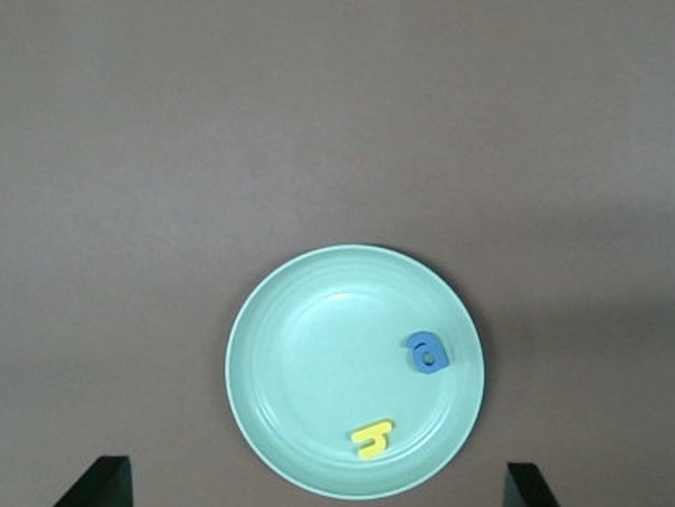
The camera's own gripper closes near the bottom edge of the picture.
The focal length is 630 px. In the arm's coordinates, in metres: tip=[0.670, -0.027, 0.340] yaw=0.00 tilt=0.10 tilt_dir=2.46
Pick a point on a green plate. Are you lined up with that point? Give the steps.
Green plate: at (323, 369)
Where the gripper would land: (379, 320)
Error right in the picture ≈ -0.045 m
Error up in the picture ≈ -0.039 m
Picture right, in the arm's axes = (cos(yaw), sin(yaw)) = (cos(0.00), sin(0.00)) = (1.000, 0.000)
Picture up, in the arm's axes = (-sin(yaw), cos(yaw)) = (0.000, 1.000)
Move = error right × picture right + error up × picture up = -0.045 × (1.000, 0.000) + (-0.039) × (0.000, 1.000) = (-0.045, -0.039) m
Goal = tip + move = (0.670, -0.027) + (-0.045, -0.039) = (0.625, -0.066) m
Length of the move = √((-0.045)² + (-0.039)²) = 0.060 m
Lined up (within 0.02 m)? 0.060 ≥ 0.02, so no
